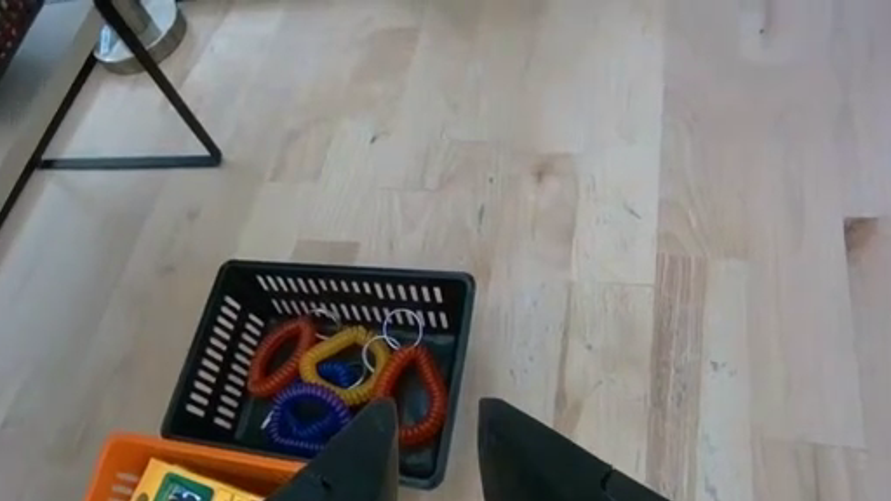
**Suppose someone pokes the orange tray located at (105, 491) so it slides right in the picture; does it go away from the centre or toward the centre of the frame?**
Toward the centre.

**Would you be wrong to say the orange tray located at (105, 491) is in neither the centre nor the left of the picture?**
Yes.

